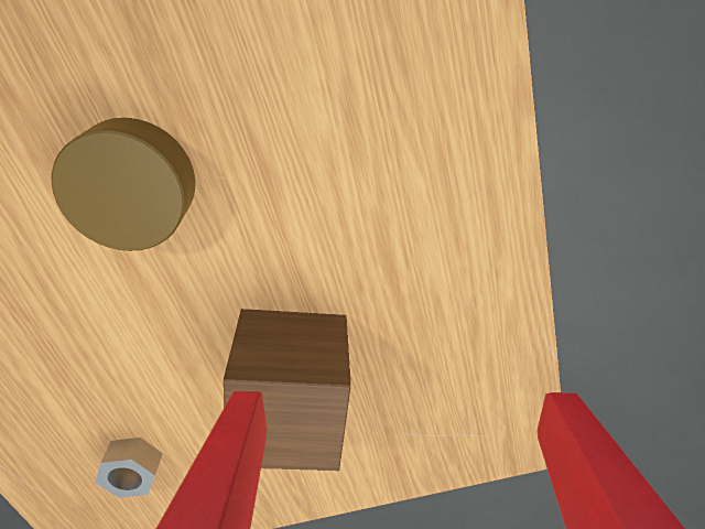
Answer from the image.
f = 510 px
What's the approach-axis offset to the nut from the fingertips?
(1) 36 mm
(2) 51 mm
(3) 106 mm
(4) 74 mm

3

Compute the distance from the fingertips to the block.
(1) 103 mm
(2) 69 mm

1

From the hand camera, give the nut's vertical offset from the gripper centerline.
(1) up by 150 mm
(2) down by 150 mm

2

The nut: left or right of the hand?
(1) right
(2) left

2

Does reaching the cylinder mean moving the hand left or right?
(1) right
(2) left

2

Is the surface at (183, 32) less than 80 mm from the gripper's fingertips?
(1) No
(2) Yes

1

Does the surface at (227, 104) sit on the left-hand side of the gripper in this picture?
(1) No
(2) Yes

2

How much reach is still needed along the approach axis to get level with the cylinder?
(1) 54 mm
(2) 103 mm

2

